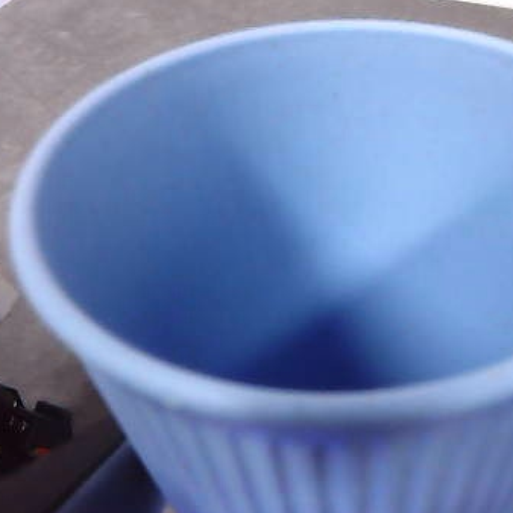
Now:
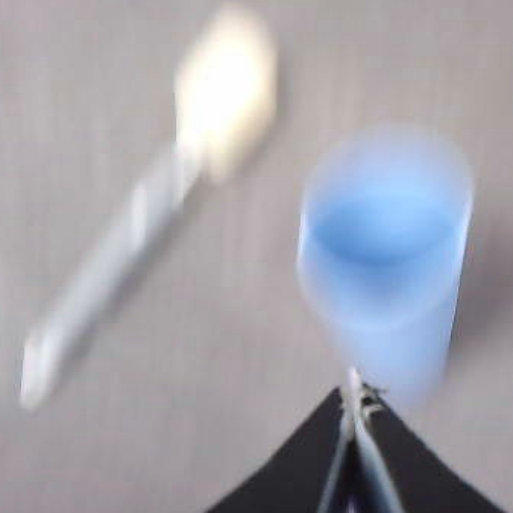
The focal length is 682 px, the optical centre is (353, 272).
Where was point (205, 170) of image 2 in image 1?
hidden
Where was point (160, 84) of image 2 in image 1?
hidden
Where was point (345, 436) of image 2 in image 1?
on the gripper
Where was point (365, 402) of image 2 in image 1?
on the gripper
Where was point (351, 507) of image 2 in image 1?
on the gripper
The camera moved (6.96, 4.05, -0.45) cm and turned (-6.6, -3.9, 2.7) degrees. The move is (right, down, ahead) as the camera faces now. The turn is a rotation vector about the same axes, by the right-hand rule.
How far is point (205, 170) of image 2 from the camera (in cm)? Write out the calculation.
Same point in image 1: hidden, so can't triangulate
Estimated depth ≈ 52.8 cm
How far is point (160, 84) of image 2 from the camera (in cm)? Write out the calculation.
Same point in image 1: hidden, so can't triangulate
Estimated depth ≈ 59.3 cm
